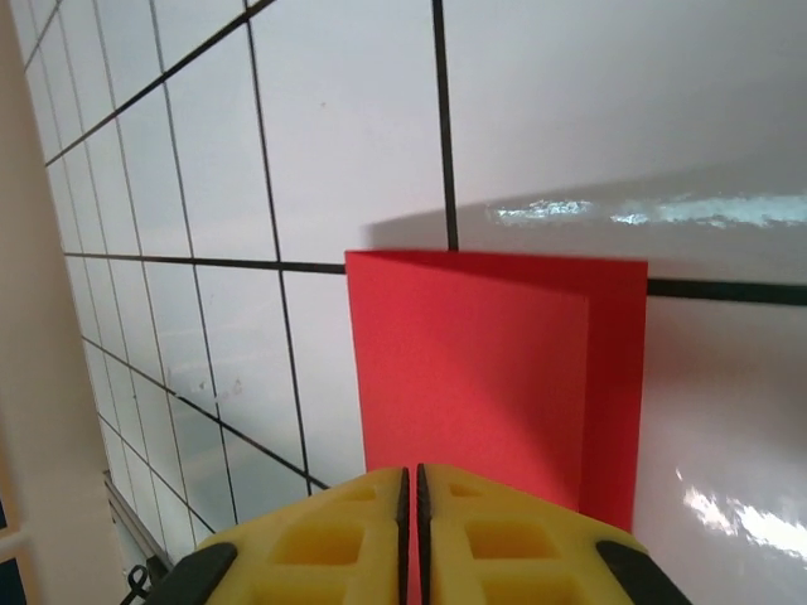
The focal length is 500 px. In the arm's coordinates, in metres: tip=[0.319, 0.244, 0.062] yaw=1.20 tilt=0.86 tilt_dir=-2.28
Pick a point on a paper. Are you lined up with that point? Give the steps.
Paper: at (479, 367)
Spot straight below the gripper: (514, 437)
Offset right in the image ≈ -0.011 m
Offset up in the image ≈ 0.014 m
Image right, in the arm's axes = (cos(yaw), sin(yaw)) = (cos(1.20), sin(1.20)) = (0.362, 0.932)
Image up, in the arm's axes = (-sin(yaw), cos(yaw)) = (-0.932, 0.362)
Move = offset right × image right + offset up × image up = -0.011 × (0.362, 0.932) + 0.014 × (-0.932, 0.362) = (-0.017, -0.005) m
Goal = tip + move = (0.319, 0.244) + (-0.017, -0.005) = (0.302, 0.239) m
Length of the move = √((-0.017)² + (-0.005)²) = 0.018 m
Lined up (within 0.02 m)? 0.018 < 0.02, so yes
